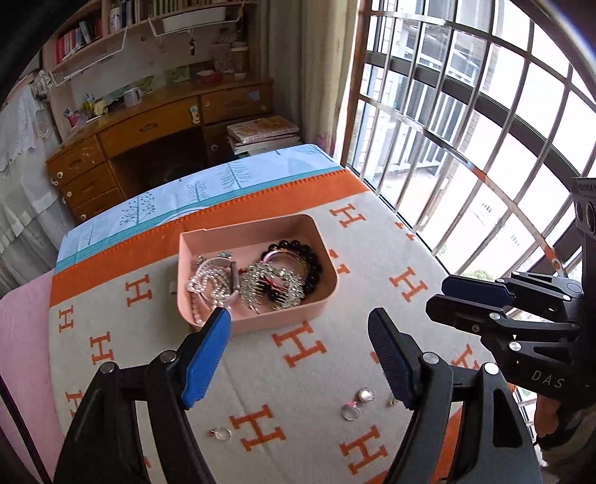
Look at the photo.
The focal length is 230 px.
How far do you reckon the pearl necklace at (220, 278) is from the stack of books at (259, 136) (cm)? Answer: 67.2 cm.
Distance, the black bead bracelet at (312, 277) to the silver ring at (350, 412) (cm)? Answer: 16.8 cm.
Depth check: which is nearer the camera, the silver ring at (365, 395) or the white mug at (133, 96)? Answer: The silver ring.
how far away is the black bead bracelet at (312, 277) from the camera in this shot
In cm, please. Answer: 28.2 cm.
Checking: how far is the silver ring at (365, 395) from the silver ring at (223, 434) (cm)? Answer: 16.0 cm.
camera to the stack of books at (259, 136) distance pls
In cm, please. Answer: 75.9 cm.
